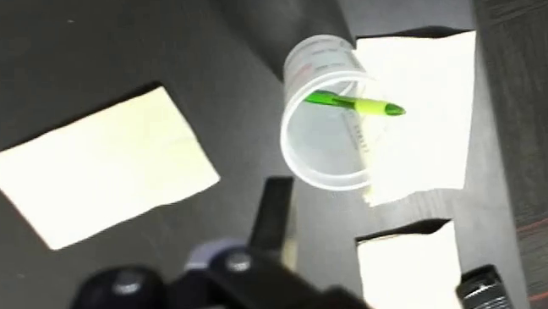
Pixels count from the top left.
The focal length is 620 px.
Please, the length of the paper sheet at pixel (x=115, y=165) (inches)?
6.6
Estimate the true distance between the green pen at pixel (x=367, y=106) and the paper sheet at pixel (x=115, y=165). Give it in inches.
9.4
